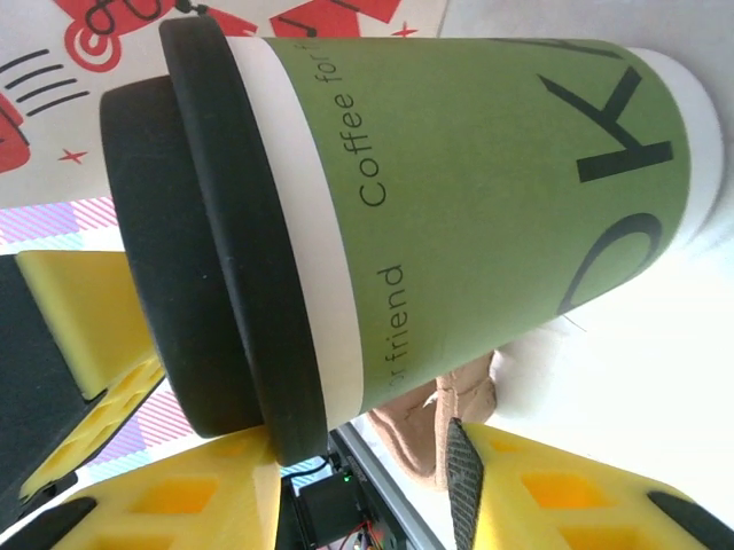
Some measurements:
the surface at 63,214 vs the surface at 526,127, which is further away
The surface at 63,214
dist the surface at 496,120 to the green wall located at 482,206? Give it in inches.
Roughly 0.6 in
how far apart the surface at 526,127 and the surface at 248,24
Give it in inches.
Roughly 4.9 in
